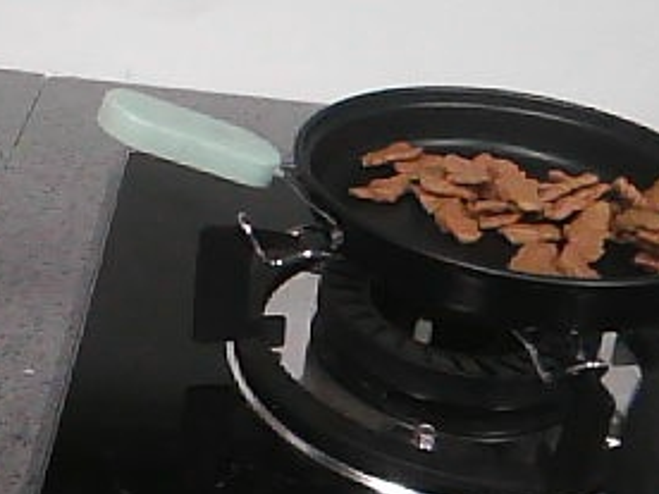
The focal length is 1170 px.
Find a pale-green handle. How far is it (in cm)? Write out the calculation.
Location: (163, 130)
Edge pixels: (102, 109), (281, 168)
Apparent size = √((281 - 102)² + (168 - 109)²) = 188 px
Actual size ≈ 6.3 cm
Depth = focal length × actual size / apparent size = 1170 × 6.3 / 188 = 39.2 cm
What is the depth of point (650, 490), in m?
0.10
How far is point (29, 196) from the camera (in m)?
0.57
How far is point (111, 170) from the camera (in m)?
0.60
